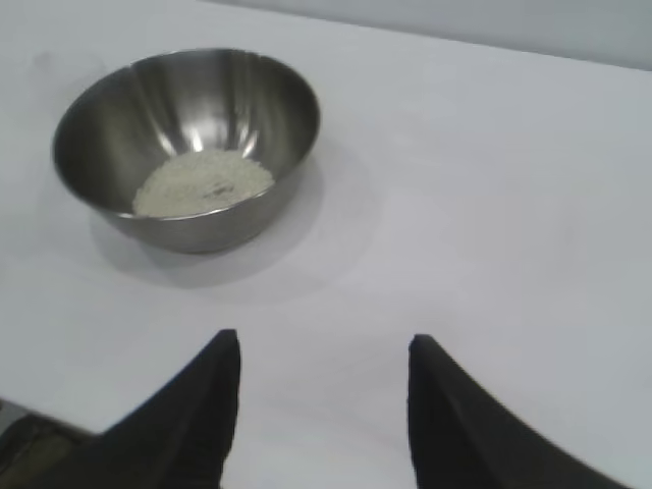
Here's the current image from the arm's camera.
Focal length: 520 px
point (x=417, y=227) z distance from camera: 34 centimeters
3D dist the container at (x=112, y=121) to point (x=255, y=87): 10 centimeters
